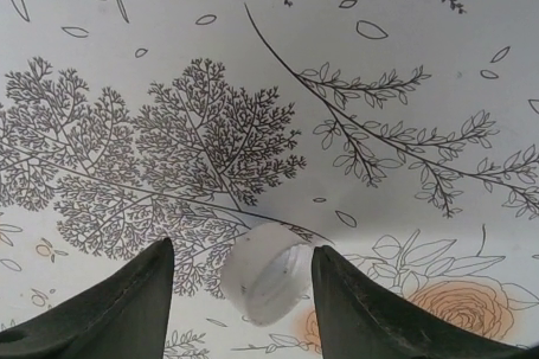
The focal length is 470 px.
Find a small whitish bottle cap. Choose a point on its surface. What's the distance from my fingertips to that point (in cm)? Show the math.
Where the fingertips would meet: pixel (242, 252), depth ≈ 14.9 cm
Small whitish bottle cap: pixel (267, 264), depth ≈ 15.2 cm
Ahead = object depth − fingertip depth = 15.2 − 14.9 = 0.3 cm
Right of the fingertips ≈ 0.8 cm
Down from the fingertips ≈ 0.4 cm
Total distance = √(ahead² + right² + down²) = √(0.3² + 0.8² + 0.4²) = 0.9 cm
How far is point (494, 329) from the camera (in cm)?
16.8
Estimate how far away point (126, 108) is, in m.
0.142
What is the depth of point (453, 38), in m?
0.120
